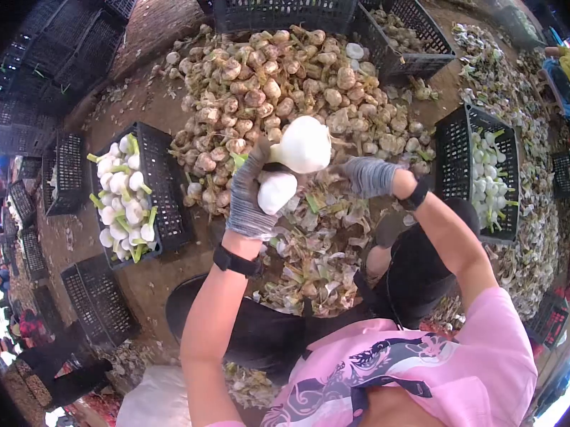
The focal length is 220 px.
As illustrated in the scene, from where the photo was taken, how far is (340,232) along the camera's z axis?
0.736 meters

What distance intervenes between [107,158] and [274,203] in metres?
0.711

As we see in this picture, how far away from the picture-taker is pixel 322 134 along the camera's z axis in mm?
230

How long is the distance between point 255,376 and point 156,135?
1.010 meters

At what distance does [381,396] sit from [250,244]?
27.2cm

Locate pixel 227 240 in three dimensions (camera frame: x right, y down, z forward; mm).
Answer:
(-76, 36, 283)

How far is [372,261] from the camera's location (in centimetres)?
65.6

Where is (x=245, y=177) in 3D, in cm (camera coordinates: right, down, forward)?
(-4.8, -4.4, 26.0)

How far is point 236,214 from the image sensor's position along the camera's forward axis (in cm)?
27.1

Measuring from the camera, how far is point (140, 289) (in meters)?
0.829

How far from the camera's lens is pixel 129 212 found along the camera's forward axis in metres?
0.530

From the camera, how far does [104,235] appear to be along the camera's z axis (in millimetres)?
571

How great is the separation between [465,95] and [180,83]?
1.292 metres

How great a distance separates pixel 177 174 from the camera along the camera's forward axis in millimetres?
743

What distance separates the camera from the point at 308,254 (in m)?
0.718

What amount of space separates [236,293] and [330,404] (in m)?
0.192

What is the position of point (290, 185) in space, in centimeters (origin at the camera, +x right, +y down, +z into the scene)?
(0.6, -3.5, 26.7)

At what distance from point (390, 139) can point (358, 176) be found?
1.320ft
